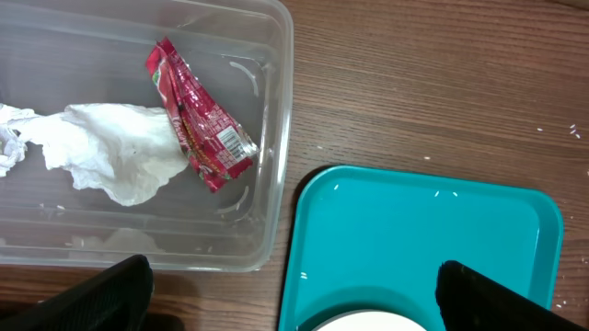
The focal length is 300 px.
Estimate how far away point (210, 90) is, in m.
0.291
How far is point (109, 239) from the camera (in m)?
0.287
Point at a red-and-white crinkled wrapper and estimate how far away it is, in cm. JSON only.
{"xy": [219, 148], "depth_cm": 27.9}
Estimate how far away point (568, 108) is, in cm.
34.4
